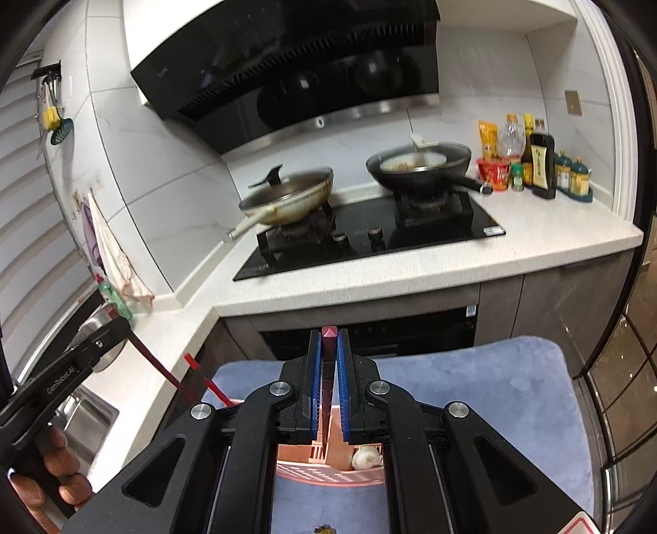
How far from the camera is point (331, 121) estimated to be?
2.639ft

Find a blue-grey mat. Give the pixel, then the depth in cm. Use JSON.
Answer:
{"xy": [492, 390], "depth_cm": 30.1}

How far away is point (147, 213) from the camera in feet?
1.938

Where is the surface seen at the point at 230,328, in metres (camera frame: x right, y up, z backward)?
(-0.295, -0.156, -0.707)

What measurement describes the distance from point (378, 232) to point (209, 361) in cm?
55.5

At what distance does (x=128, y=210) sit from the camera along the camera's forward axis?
524 millimetres

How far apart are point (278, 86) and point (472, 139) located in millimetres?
753

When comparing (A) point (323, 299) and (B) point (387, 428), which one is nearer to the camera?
(B) point (387, 428)

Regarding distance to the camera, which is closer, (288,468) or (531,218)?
(288,468)

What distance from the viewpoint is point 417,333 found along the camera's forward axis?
613mm

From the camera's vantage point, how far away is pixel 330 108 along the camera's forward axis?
754 millimetres

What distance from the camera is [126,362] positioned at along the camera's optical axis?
0.533 metres

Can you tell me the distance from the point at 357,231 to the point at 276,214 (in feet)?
0.783

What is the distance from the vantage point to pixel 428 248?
1.861 ft

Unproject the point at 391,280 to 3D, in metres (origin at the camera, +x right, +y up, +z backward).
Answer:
(0.128, -0.008, -0.517)

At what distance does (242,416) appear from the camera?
0.201 feet

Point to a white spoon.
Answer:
(367,456)

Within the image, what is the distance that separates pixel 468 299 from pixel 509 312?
0.477ft

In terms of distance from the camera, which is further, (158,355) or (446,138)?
(446,138)
